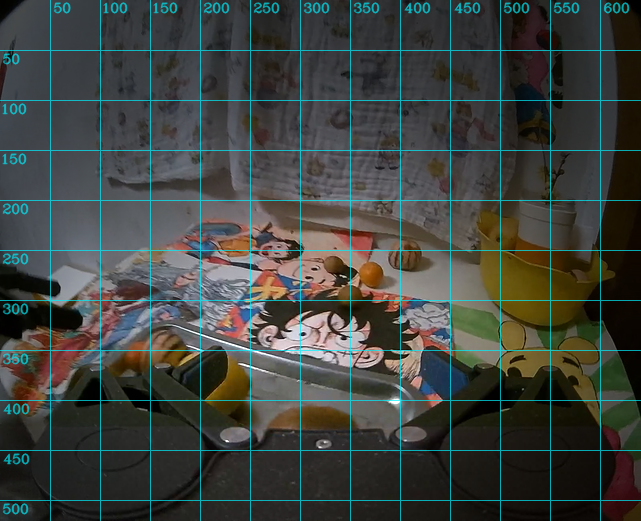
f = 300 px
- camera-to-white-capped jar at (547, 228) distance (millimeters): 281
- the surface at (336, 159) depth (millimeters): 453
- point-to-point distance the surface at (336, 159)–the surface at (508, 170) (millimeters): 273
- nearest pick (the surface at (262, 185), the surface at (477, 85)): surface at (477, 85)
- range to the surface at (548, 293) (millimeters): 275
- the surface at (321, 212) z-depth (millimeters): 511
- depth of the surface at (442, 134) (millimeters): 380
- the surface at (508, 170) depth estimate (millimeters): 372
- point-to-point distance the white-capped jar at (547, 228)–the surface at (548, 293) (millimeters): 76
